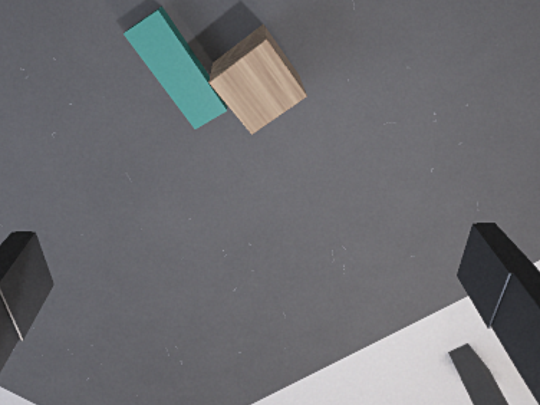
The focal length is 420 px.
Q: How much approach distance remains between the fingertips and the block at pixel [175, 66]?
A: 19.4cm
Q: What left-right shift would put the TCP in line with the block at pixel [257, 79]?
A: 0.2cm right
Q: What's the left-right separation from the fingertips to the block at pixel [175, 66]?
A: 5.1cm left
Q: Please state the horizontal and vertical adjustment that aligns the gripper's axis with the spot at [125, 359].
A: 14.1cm left; 32.2cm down
Q: Does the spot at [167, 105] appear on the left or right relative to the tool tip?
A: left
Q: What's the depth of the block at pixel [257, 79] in this frame?
A: 25.4cm
Q: Find the depth of the spot at [125, 359].
A: 45.0cm
